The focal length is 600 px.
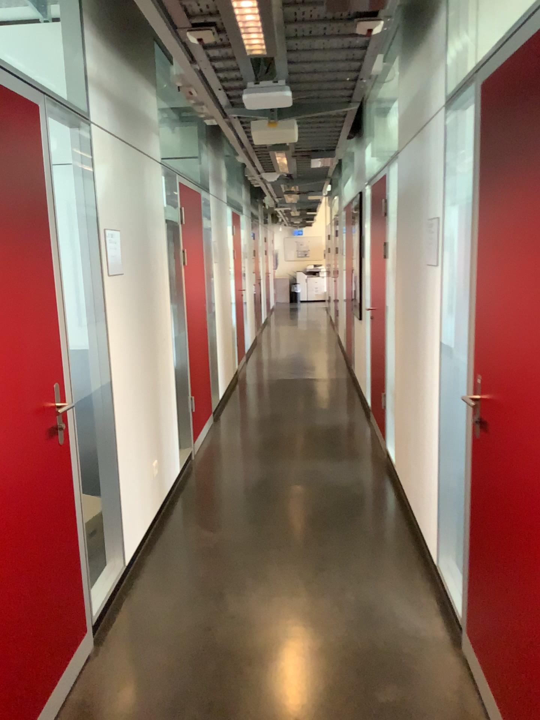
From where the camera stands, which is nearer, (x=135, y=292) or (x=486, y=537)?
(x=486, y=537)

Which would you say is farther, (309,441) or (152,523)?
(309,441)

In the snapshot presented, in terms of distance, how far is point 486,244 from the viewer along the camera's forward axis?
186cm

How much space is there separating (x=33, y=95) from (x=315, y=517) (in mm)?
2604

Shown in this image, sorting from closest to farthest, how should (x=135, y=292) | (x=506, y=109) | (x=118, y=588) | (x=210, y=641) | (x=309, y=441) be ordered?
(x=506, y=109) → (x=210, y=641) → (x=118, y=588) → (x=135, y=292) → (x=309, y=441)

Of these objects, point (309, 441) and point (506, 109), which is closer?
point (506, 109)

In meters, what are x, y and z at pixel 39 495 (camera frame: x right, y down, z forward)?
(-0.77, 0.48, 2.01)

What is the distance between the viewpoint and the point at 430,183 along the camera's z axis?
9.57 feet

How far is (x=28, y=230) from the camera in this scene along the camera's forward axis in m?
1.94

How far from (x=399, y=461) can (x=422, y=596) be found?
117 centimetres

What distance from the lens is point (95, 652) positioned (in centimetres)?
238

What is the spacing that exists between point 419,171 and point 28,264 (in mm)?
2028

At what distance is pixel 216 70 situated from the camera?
242cm

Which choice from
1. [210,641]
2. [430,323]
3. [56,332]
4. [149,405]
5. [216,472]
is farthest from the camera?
[216,472]

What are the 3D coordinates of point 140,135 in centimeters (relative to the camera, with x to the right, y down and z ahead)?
(-73, -124, 341)

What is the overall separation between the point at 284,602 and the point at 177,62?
2353 mm

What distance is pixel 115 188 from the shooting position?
9.49 feet

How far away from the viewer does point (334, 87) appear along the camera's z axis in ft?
8.94

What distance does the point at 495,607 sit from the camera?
186 centimetres

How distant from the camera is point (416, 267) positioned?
3254mm

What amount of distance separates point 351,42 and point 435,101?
27.5 inches

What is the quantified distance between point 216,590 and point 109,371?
45.0 inches

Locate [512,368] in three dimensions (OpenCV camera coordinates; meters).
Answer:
(0.73, 0.05, 1.79)
